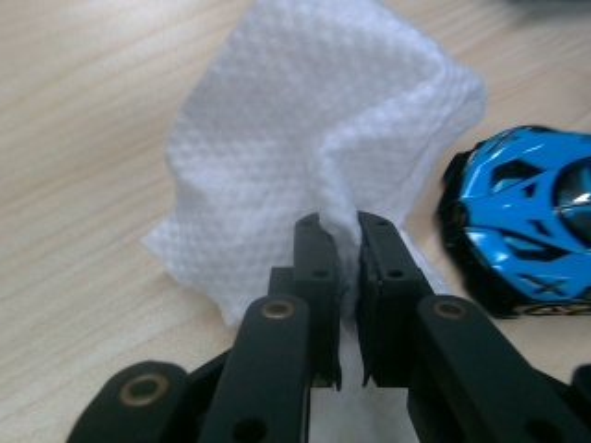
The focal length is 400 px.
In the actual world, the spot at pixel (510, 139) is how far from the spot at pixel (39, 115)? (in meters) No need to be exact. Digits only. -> 0.17
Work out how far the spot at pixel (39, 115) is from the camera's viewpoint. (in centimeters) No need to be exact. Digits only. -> 15
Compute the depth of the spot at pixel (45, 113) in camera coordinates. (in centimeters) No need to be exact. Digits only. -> 15
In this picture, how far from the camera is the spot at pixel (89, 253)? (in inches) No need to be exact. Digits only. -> 5
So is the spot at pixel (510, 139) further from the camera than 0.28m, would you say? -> no
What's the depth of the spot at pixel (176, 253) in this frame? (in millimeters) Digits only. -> 101
